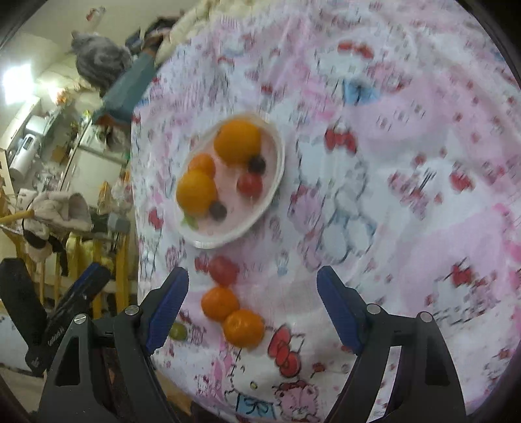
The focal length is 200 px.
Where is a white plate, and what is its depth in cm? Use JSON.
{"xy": [196, 238], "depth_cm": 25.5}
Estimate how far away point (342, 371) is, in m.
0.120
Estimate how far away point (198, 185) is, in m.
0.246
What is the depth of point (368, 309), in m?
0.069
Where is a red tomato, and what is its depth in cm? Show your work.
Location: (223, 270)
Edge pixels: (210, 260), (236, 281)
Apparent size = sqrt((236 - 210)^2 + (281 - 260)^2) = 33 px
Physical size: about 3.9 cm
Depth = focal length * physical size / apparent size = 200 * 3.9 / 33 = 23.6 cm
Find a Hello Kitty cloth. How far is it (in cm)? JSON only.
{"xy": [391, 104], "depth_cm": 14.9}
